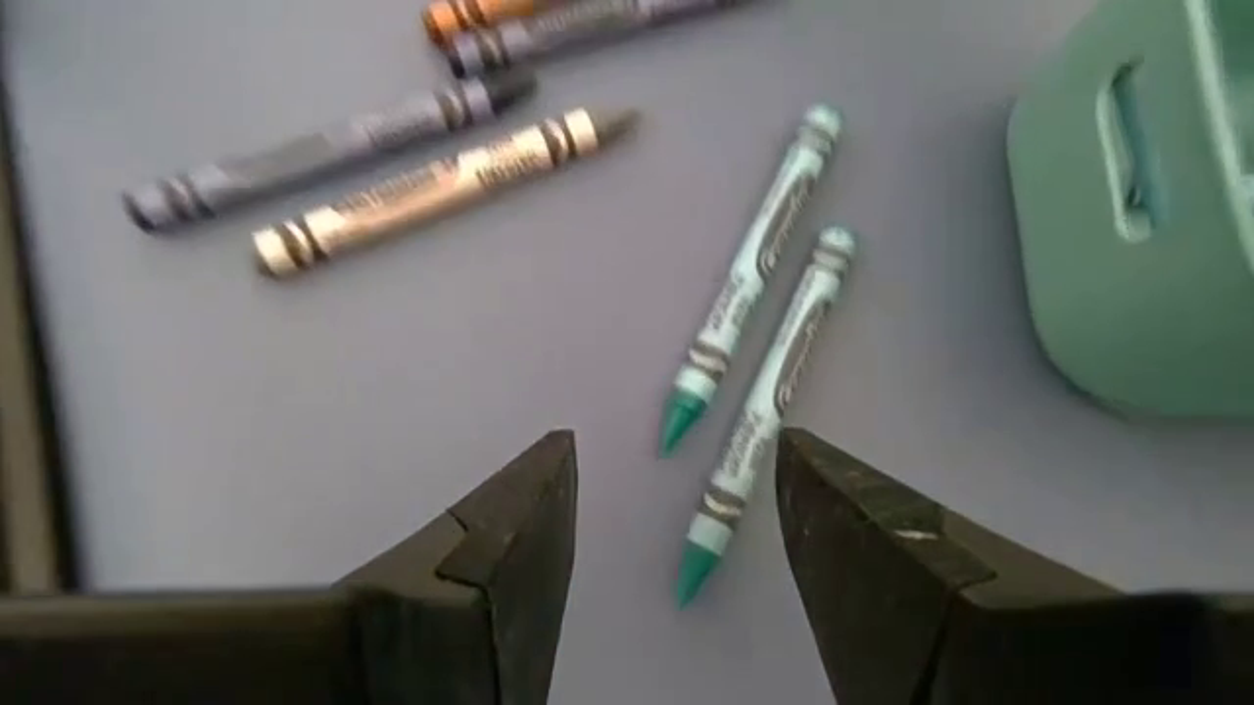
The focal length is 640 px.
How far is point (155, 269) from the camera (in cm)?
13.9
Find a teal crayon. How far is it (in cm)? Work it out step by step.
Pixel: (725, 500)
Edges: (680, 601), (846, 231)
Size in the image = sqrt((846 - 680)^2 + (601 - 231)^2) = 406 px
Real size ≈ 9.0 cm
Depth = focal length * real size / size in the image = 640 * 9.0 / 406 = 14.2 cm
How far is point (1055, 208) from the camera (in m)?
0.137
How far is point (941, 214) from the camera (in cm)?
15.7
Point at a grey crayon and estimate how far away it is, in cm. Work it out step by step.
Pixel: (189, 196)
Edges: (132, 216), (534, 84)
Size in the image = sqrt((534 - 132)^2 + (216 - 84)^2) = 423 px
Real size ≈ 9.4 cm
Depth = focal length * real size / size in the image = 640 * 9.4 / 423 = 14.2 cm
